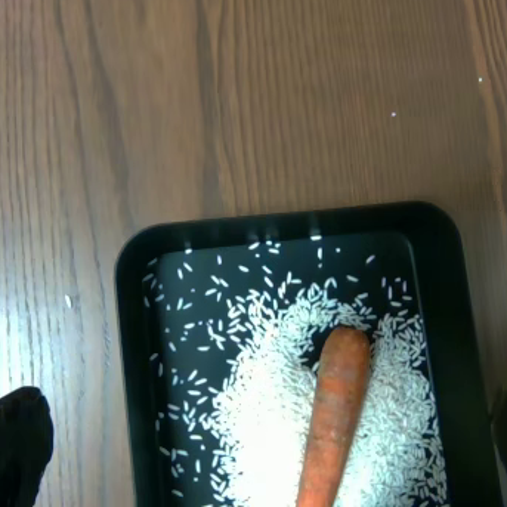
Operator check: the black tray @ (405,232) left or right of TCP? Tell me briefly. Right, judging by the image.
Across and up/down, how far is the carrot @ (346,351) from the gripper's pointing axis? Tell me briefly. It's 4.3 centimetres to the right and 9.8 centimetres down.
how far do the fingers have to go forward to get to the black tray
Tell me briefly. About 20.1 centimetres, forward only.
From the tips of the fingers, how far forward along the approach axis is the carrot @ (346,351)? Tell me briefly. I'd say 14.0 centimetres.
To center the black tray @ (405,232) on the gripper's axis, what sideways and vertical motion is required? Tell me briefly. Move 8.5 centimetres to the right and 5.5 centimetres down.
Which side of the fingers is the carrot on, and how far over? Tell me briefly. Roughly 4.3 centimetres to the right.
